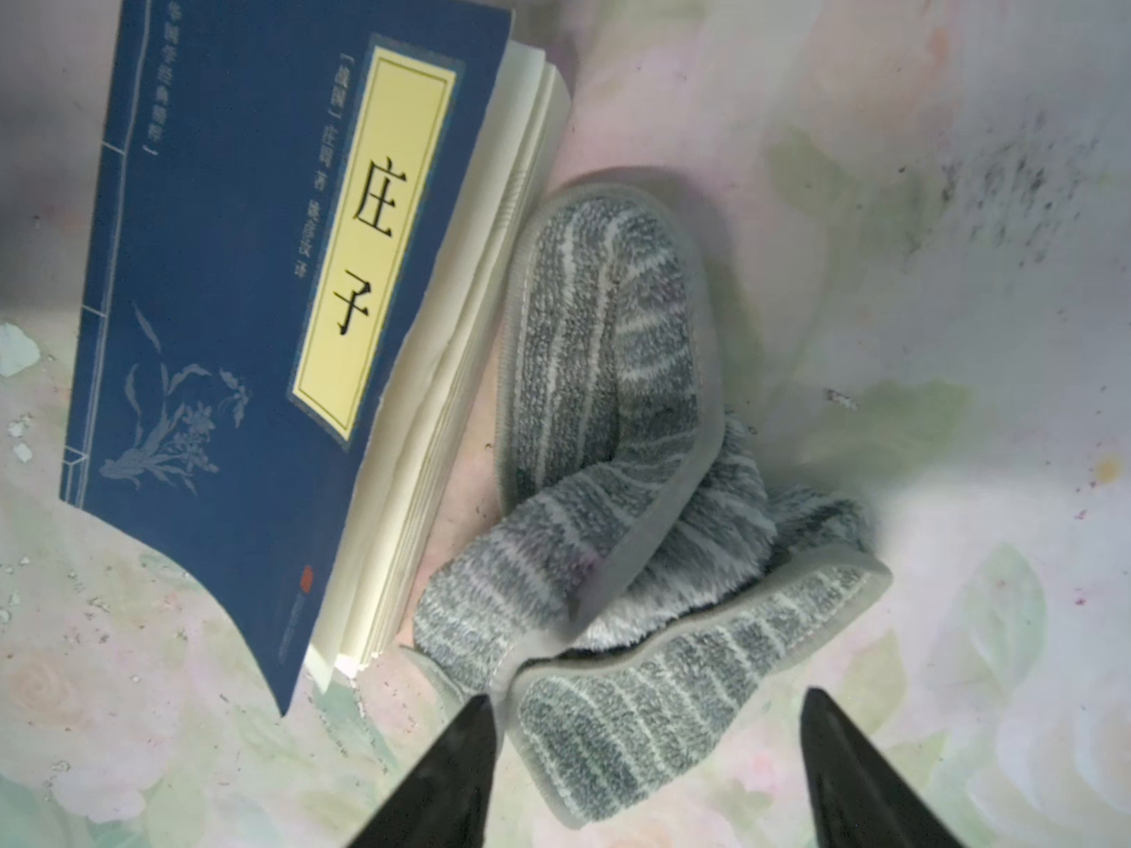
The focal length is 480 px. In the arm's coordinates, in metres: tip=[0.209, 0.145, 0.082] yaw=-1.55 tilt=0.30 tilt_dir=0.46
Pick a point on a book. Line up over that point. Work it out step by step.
Book: pixel (330, 145)
Going straight down, the gripper lands at: (646, 614)
Gap right in the picture: about -0.089 m
Gap up in the picture: about 0.114 m
Picture right, in the arm's axes = (cos(yaw), sin(yaw)) = (cos(-1.55), sin(-1.55)) = (0.021, -1.000)
Picture up, in the arm's axes = (-sin(yaw), cos(yaw)) = (1.000, 0.021)
Move = gap right * picture right + gap up * picture up = -0.089 * (0.021, -1.000) + 0.114 * (1.000, 0.021) = (0.112, 0.091) m
Target = tip + move = (0.209, 0.145) + (0.112, 0.091) = (0.321, 0.236) m
Length of the move = sqrt(0.112^2 + 0.091^2) = 0.144 m
Already lined up (within 0.02 m)? 0.144 >= 0.02, so no
